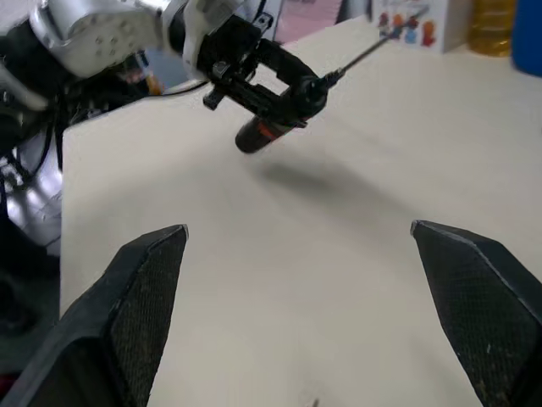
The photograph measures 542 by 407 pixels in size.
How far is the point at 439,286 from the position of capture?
87 mm

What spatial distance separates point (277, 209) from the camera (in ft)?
1.13

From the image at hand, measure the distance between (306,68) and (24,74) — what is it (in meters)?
0.24

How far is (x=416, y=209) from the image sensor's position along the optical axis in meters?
0.30

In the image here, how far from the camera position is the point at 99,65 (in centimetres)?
28.4

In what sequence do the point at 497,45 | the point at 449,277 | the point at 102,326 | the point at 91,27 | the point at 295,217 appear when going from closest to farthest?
the point at 102,326 < the point at 449,277 < the point at 91,27 < the point at 295,217 < the point at 497,45

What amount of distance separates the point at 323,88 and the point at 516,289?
0.23m

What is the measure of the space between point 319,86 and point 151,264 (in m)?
0.23

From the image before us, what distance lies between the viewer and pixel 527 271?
0.07m

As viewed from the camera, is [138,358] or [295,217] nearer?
[138,358]

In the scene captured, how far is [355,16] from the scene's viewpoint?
2.778 feet

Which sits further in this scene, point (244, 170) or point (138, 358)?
point (244, 170)

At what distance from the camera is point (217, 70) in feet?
0.90

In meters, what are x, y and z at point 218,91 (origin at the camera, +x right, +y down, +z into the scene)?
(-0.044, -0.101, 0.302)

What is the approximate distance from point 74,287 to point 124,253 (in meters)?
0.32

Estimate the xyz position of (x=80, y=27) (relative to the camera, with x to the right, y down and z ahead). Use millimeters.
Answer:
(-145, -135, 252)

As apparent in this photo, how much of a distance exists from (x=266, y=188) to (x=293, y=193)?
0.108 feet

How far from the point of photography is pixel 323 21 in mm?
876

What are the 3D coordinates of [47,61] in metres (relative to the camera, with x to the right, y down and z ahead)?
(-0.184, -0.117, 0.273)

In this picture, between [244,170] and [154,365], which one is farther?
[244,170]

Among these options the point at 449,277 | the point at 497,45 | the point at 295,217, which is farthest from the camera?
the point at 497,45

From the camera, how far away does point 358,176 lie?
353 millimetres

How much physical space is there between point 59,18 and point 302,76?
7.67 inches
